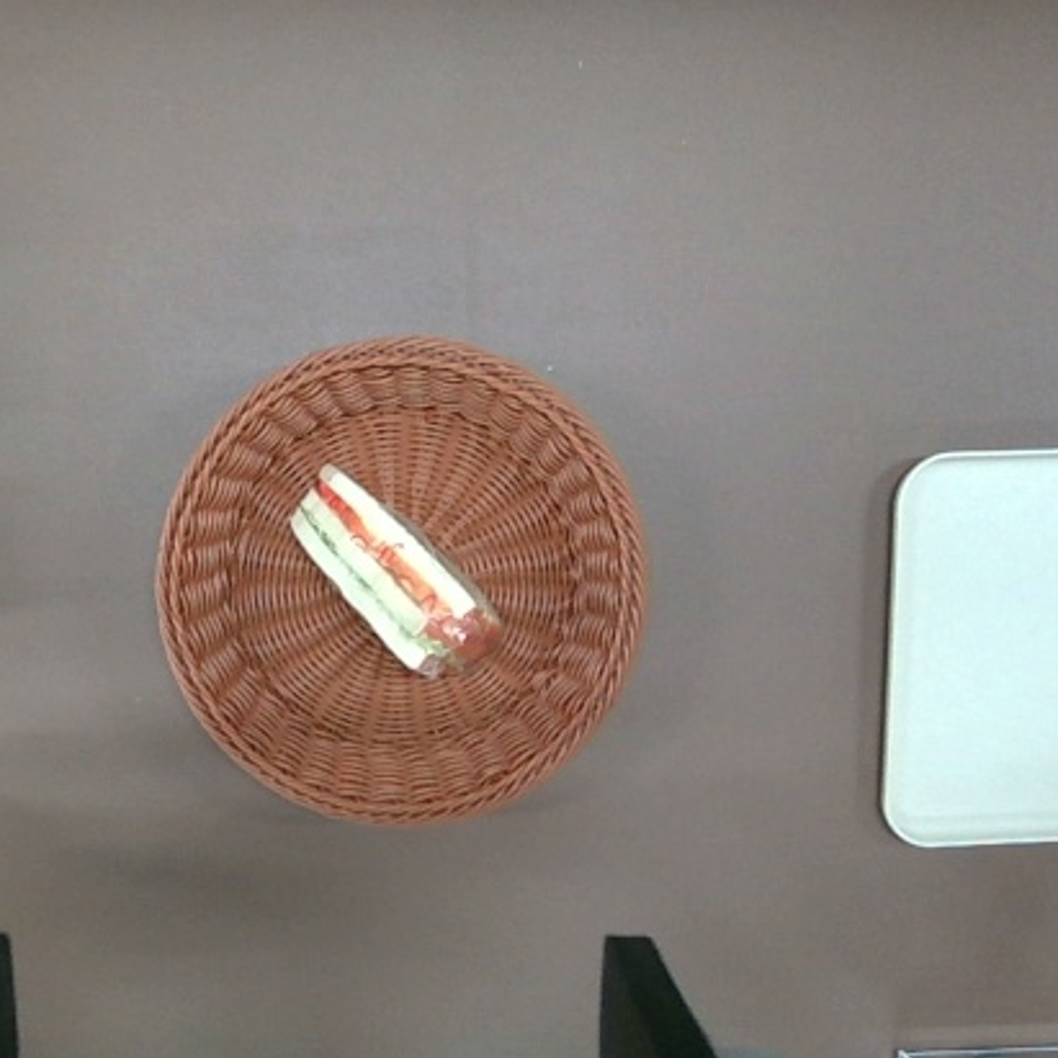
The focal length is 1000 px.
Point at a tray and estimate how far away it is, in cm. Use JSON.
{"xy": [1048, 567], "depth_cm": 62.4}
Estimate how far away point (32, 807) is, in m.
0.644
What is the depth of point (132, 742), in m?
0.638
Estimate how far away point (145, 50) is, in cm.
57.2
